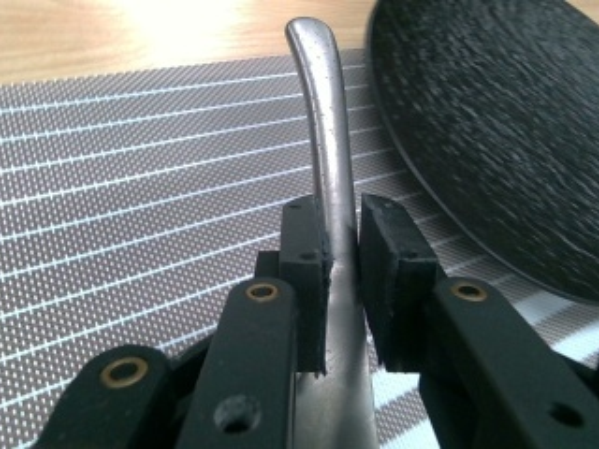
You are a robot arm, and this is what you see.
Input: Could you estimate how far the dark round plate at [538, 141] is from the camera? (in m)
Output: 0.220m
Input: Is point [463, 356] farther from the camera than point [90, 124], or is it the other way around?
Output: Point [90, 124]
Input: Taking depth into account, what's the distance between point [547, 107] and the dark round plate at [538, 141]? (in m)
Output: 0.030m
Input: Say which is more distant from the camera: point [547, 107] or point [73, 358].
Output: Point [547, 107]
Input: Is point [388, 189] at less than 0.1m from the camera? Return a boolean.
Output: False
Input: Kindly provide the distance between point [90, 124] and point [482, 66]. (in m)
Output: 0.204m
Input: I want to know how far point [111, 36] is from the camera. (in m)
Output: 0.200m
